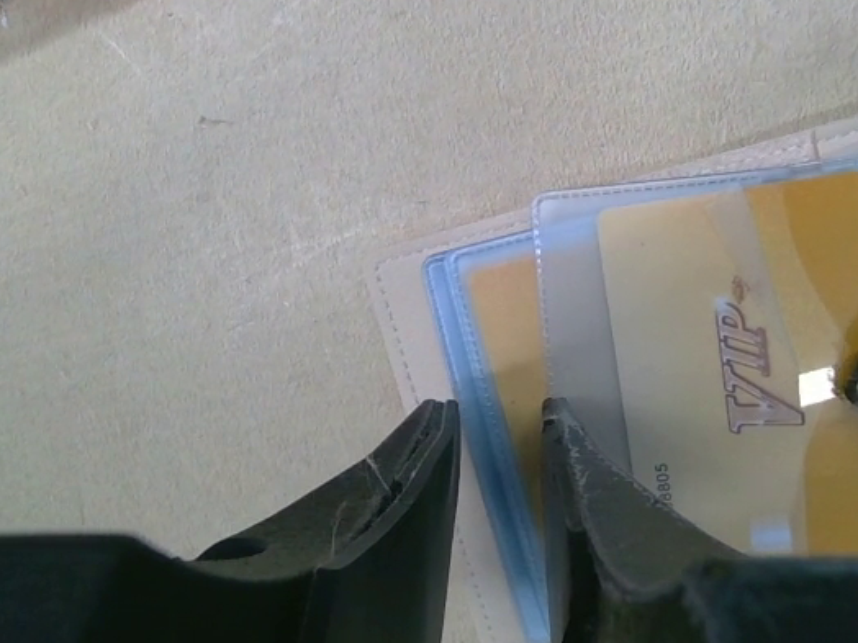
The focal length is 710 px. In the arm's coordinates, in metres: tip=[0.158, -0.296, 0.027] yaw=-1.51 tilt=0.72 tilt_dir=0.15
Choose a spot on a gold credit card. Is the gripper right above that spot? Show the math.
Gold credit card: at (742, 298)
Spot straight below the gripper: (503, 402)
Error right in the image ≈ 0.051 m
Error up in the image ≈ 0.025 m
Image right, in the arm's axes = (cos(yaw), sin(yaw)) = (cos(-1.51), sin(-1.51)) = (0.061, -0.998)
Image up, in the arm's axes = (-sin(yaw), cos(yaw)) = (0.998, 0.061)
Move = error right * image right + error up * image up = 0.051 * (0.061, -0.998) + 0.025 * (0.998, 0.061) = (0.028, -0.049) m
New position = tip + move = (0.158, -0.296) + (0.028, -0.049) = (0.186, -0.345) m
Distance to move = sqrt(0.028^2 + (-0.049)^2) = 0.056 m
Lined up (within 0.02 m)? 0.056 >= 0.02, so no
